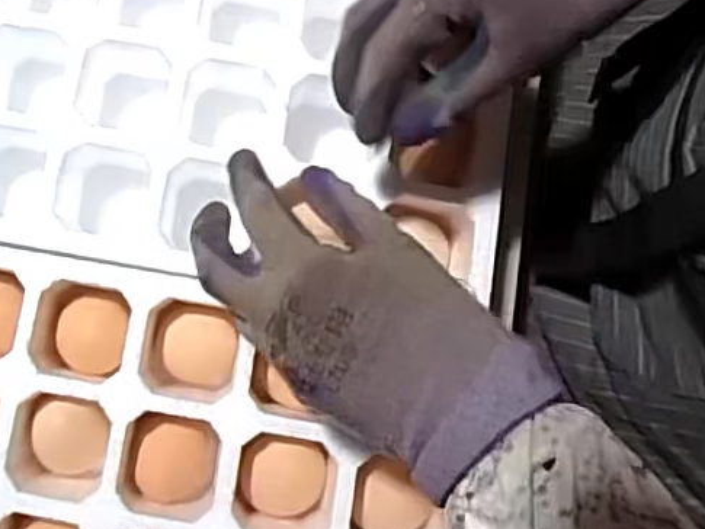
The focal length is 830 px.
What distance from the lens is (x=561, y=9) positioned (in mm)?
333

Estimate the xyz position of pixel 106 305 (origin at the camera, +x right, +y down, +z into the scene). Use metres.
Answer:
(-0.131, 0.022, 0.435)

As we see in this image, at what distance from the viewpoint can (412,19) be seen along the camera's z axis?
332mm

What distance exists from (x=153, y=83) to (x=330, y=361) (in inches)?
9.38

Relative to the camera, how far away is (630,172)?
0.452m

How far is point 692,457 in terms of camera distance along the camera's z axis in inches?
17.48

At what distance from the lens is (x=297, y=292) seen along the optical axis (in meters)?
0.322

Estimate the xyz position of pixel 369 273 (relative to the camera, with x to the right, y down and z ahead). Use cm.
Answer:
(0.5, 0.2, 32.9)

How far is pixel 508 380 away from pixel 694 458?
0.170 meters

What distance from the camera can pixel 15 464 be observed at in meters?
0.413

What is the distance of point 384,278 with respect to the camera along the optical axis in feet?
1.081

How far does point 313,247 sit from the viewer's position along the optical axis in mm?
332

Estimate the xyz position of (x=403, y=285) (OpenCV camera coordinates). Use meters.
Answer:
(0.018, 0.007, 0.330)

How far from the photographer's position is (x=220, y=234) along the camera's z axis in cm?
36.3
